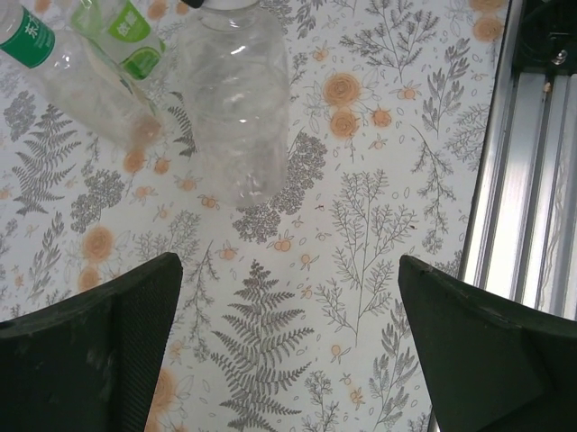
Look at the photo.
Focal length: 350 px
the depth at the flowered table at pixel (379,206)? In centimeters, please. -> 34 centimeters
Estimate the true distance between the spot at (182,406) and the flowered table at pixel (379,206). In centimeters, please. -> 27 centimeters
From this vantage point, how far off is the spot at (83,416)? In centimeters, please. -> 8 centimeters
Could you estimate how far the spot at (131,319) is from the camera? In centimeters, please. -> 11 centimeters
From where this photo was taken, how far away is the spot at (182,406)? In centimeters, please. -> 34 centimeters
